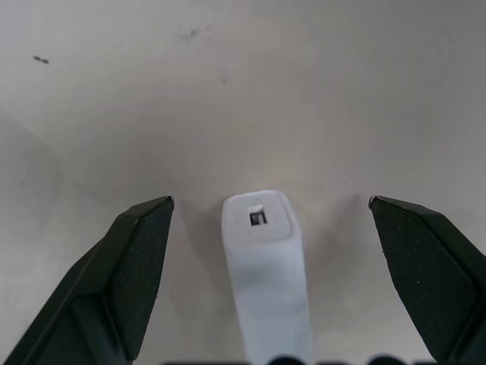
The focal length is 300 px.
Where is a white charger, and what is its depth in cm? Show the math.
Location: (262, 236)
Edge pixels: (231, 282), (305, 274)
Size in pixels = √((305 - 231)² + (282 - 274)²) = 74 px
Actual size ≈ 2.1 cm
Depth = focal length · actual size / size in pixels = 300 · 2.1 / 74 = 8.5 cm
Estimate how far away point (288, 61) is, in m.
0.10
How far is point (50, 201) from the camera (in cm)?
11.0
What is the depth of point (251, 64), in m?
0.10
